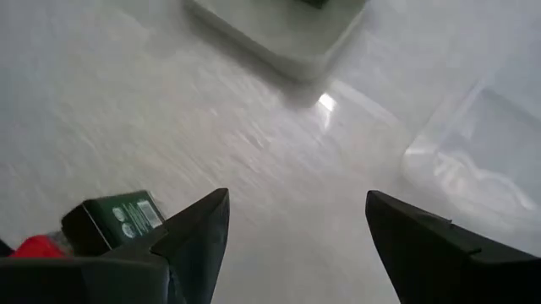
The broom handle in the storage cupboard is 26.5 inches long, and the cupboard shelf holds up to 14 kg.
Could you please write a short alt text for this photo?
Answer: A robot gripper's dark jaws reach over a shiny pale surface with a small dark green box and containers around the edges.
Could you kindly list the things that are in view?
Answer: Two dark gripper jaws, a dark green box, something red, a pale grey tray-like object, a clear plastic container
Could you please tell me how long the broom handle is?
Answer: 26.5 inches
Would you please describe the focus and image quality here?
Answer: The image is soft and somewhat blurry, with a bright reflection on the glossy surface.
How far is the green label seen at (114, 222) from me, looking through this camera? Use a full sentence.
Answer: The distance between the camera and the green label seen at (114, 222) comes out to 219 millimeters.
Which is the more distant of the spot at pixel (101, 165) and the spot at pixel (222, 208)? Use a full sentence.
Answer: Of the spot at pixel (101, 165) and the spot at pixel (222, 208), the camera is farther from the spot at pixel (101, 165).
